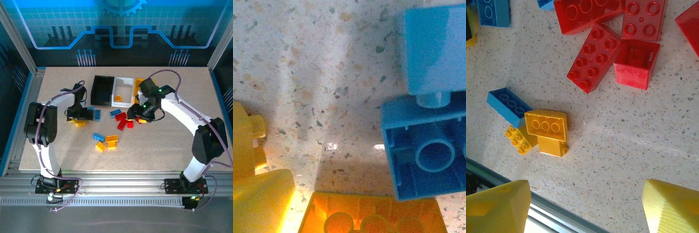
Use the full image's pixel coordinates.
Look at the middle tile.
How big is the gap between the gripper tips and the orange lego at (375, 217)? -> 1.6 centimeters
